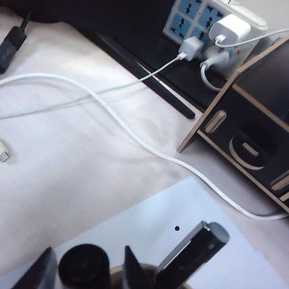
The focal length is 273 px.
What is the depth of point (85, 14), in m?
0.341
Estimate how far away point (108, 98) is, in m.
0.355
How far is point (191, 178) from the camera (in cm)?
30.9
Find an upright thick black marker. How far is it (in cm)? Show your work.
Position in the image: (84, 265)
Endpoints: (58, 266), (109, 266)
Span in the image = 109 - 58 = 51 px
Actual span ≈ 1.8 cm
Depth = focal length · actual span / span in the image = 273 · 1.8 / 51 = 9.6 cm
